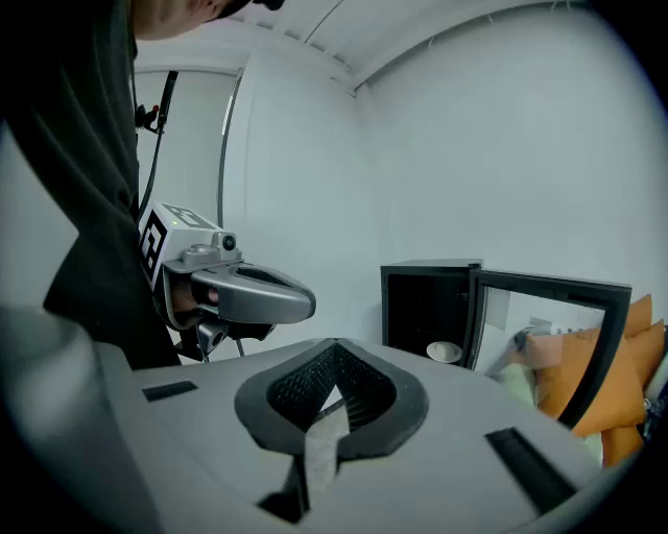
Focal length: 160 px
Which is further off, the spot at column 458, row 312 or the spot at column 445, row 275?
spot at column 458, row 312

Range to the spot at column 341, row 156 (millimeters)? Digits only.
987

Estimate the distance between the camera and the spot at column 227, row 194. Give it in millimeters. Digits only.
579

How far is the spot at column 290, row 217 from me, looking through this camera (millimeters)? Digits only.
769

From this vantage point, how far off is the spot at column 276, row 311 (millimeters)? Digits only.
111

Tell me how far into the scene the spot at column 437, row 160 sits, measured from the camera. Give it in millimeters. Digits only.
829

